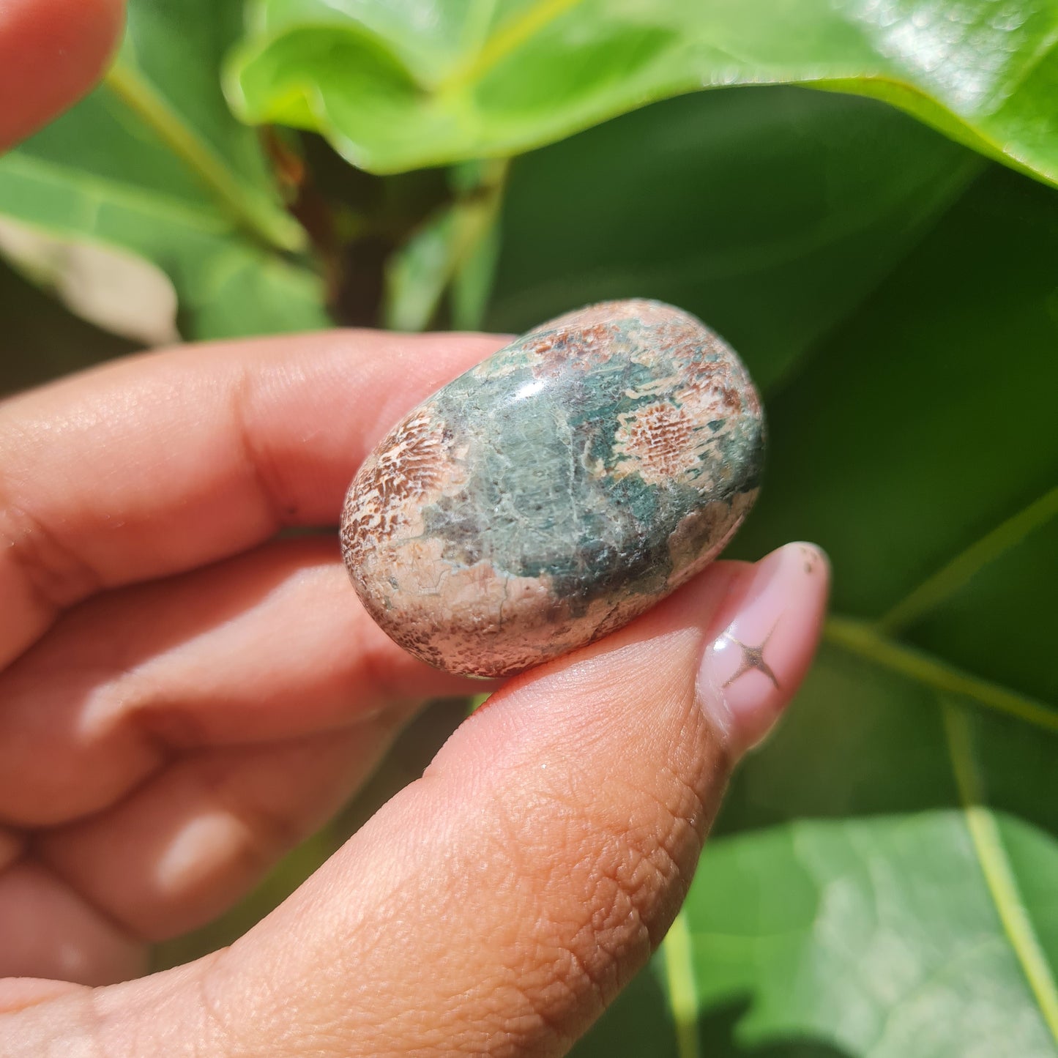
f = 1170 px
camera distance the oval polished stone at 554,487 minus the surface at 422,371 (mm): -24
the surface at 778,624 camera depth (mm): 99
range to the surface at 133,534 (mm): 118
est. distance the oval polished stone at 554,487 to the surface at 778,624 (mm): 23
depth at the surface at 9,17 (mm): 100
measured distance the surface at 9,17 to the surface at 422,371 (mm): 47
